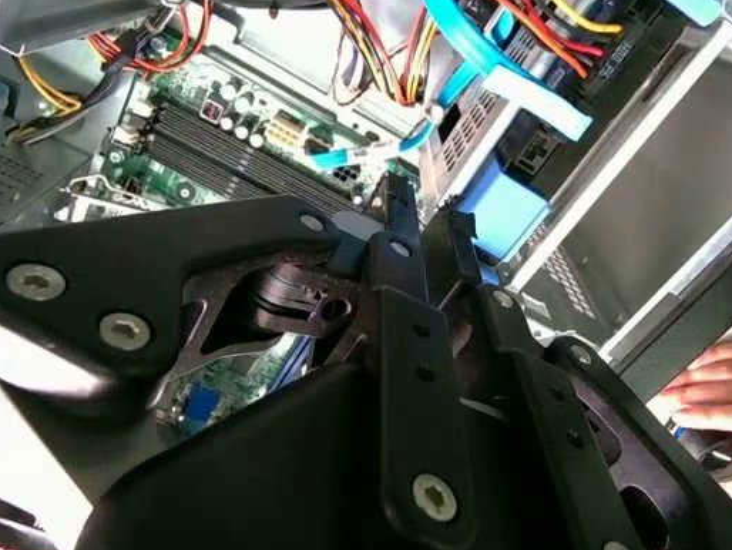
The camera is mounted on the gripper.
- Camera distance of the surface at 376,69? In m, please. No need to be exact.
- 0.25 meters
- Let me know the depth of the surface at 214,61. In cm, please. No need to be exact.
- 31 centimeters
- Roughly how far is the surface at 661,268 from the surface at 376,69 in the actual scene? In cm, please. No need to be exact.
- 15 centimeters
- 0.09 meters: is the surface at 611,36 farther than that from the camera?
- yes
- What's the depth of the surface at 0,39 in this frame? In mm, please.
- 174 millimeters
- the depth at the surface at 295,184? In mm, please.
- 336 millimeters
